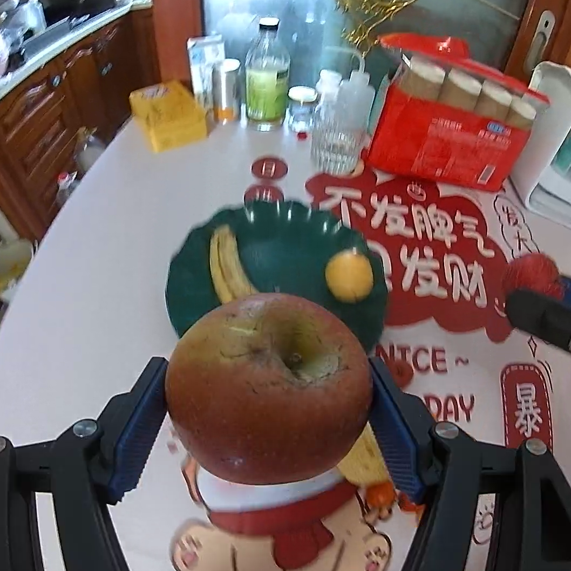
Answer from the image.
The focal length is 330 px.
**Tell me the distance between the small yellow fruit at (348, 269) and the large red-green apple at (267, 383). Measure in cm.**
27.0 centimeters

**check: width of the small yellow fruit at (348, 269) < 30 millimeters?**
No

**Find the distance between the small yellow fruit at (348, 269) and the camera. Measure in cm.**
33.6 centimeters

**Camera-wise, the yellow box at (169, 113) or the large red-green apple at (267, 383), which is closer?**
The large red-green apple

